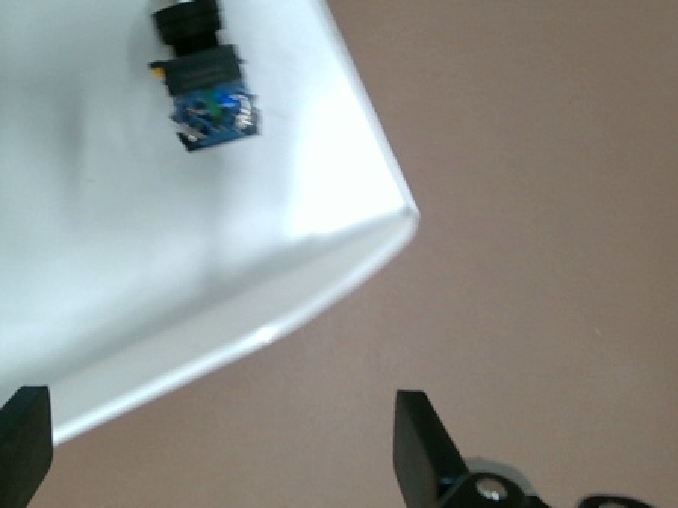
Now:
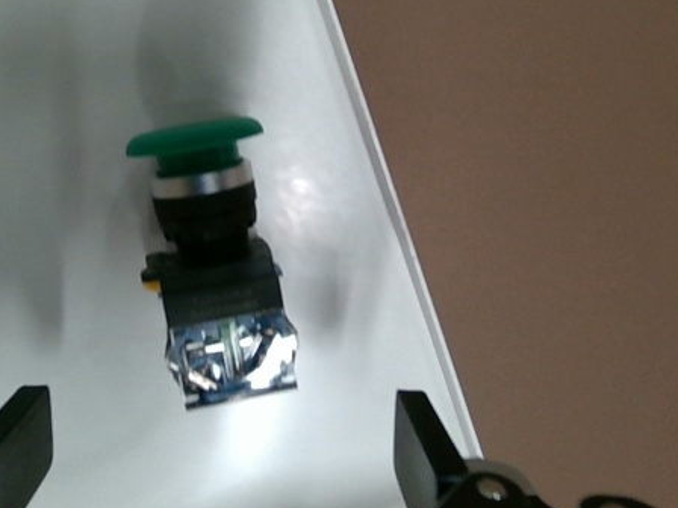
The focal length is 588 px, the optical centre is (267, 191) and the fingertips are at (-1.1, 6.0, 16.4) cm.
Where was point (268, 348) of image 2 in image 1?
[237, 108]
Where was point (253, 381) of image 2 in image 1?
[230, 131]
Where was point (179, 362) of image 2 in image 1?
[180, 121]
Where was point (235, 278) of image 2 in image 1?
[209, 59]
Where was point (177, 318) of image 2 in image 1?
[175, 89]
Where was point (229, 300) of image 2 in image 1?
[206, 74]
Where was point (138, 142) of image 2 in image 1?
out of view
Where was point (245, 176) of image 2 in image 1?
out of view
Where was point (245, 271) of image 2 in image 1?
[216, 54]
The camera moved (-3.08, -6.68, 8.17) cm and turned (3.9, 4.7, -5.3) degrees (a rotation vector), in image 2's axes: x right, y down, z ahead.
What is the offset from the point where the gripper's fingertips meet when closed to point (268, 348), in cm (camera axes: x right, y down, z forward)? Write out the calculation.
Match in image 1: (237, 108)
Lens distortion: small
Corrected for the turn = (237, 108) rotated by (-3.9, -4.7, 5.3) degrees = (195, 143)
Shift in y = 143 - 348 = -205 px
Pixels from centre = 143 - 191 = -48 px
Depth = (focal length * move down - pixels from centre * move ahead) / shift = (588 * (-6.68) - (-48) * 8.17) / (-205) = (-3927.84 - (-392.16)) / (-205) = -3535.68 / (-205) = 17.2 cm
Right of the camera = (x - centre x) * depth / focal length = (268 - 267) * 17.2 / 588 = 0.0 cm
Down from the camera = (y - centre y) * depth / focal length = (348 - 191) * 17.2 / 588 = 4.6 cm
From the fingertips = (right, down, depth) - fingertips = (0.0, 4.6, 17.2) - (-1.1, 6.0, 16.4) = (1.1, -1.4, 0.8) cm
If I closed now, would that point be between the fingertips? maybe
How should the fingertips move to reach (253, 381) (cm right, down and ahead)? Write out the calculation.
Match in image 1: (230, 131)
Lens distortion: small
Corrected for the turn = (230, 131) rotated by (-3.9, -4.7, 5.3) degrees = (185, 165)
Shift in y = 165 - 381 = -216 px
Pixels from centre = 165 - 191 = -26 px
Depth = (focal length * move down - pixels from centre * move ahead) / shift = (588 * (-6.68) - (-26) * 8.17) / (-216) = (-3927.84 - (-212.42)) / (-216) = -3715.42 / (-216) = 17.2 cm
Right of the camera = (x - centre x) * depth / focal length = (253 - 267) * 17.2 / 588 = -0.4 cm
Down from the camera = (y - centre y) * depth / focal length = (381 - 191) * 17.2 / 588 = 5.6 cm
From the fingertips = (right, down, depth) - fingertips = (-0.4, 5.6, 17.2) - (-1.1, 6.0, 16.4) = (0.7, -0.4, 0.8) cm
If I closed now, would that point be between the fingertips? maybe
